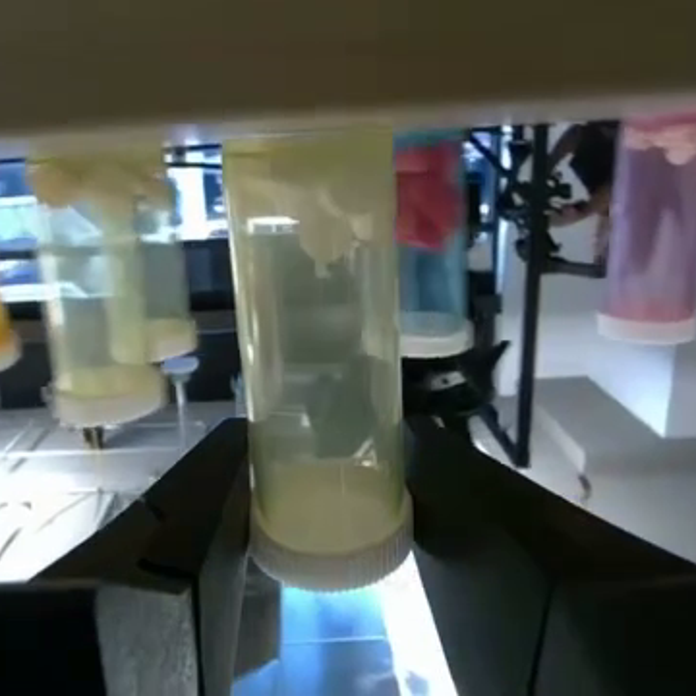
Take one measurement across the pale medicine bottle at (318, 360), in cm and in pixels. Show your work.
Actual size ≈ 2.3 cm
Edge pixels: (243, 365), (399, 355)
Size in the image = √((399 - 243)² + (365 - 355)²) = 156 px
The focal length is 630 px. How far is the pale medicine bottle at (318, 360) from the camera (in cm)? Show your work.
Distance from the camera = focal length · actual size / size in the image = 630 · 2.3 / 156 = 9.3 cm
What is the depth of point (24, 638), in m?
0.035
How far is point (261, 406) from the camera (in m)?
0.093
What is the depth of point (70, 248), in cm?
14.7
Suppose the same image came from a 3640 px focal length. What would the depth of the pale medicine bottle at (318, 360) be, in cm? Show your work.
Distance from the camera = focal length · actual size / size in the image = 3640 · 2.3 / 156 = 53.7 cm
